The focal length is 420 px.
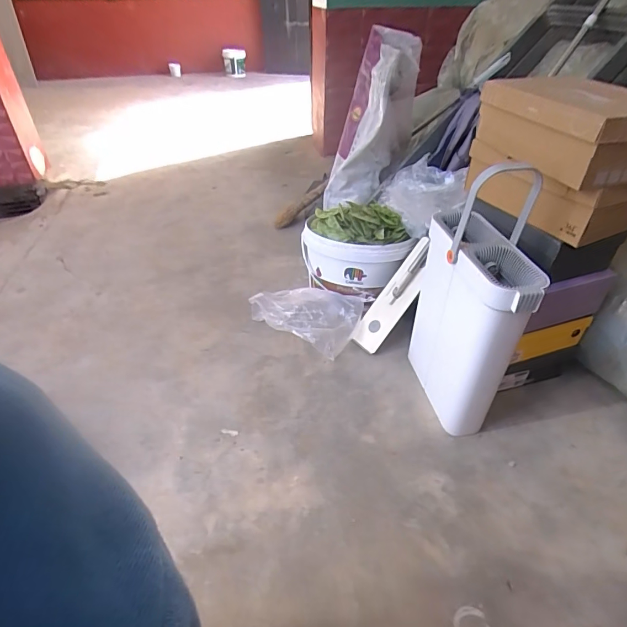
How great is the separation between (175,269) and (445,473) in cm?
118.7

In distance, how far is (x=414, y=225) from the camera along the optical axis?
4.040ft

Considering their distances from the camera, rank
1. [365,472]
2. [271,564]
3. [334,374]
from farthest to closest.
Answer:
[334,374], [365,472], [271,564]

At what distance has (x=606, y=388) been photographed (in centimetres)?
112.7

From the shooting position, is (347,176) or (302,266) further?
(302,266)

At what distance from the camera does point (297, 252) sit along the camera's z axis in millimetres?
1666

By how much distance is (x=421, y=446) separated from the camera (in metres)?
1.00

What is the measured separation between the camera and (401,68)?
1.18 m

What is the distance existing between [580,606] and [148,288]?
4.625 feet

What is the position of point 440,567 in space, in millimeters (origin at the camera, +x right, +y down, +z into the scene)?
(244, 487, 802)

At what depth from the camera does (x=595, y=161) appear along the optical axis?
72.2 centimetres

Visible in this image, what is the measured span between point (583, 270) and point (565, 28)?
0.88 m

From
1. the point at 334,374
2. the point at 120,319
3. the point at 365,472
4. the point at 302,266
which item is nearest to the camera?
the point at 365,472

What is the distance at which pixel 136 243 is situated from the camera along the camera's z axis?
65.64 inches

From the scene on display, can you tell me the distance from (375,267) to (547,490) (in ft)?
2.33

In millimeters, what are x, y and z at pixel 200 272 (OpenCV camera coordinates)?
(-419, -152, 1545)

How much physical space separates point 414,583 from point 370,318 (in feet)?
2.25

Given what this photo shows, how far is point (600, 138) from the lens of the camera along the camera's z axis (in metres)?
0.69

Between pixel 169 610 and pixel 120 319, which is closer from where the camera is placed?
pixel 169 610

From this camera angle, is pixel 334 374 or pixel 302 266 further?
pixel 302 266

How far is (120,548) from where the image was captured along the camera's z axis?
0.16 m

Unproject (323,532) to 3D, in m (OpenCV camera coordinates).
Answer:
(0.021, 0.446, 0.852)

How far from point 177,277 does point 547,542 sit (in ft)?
4.45
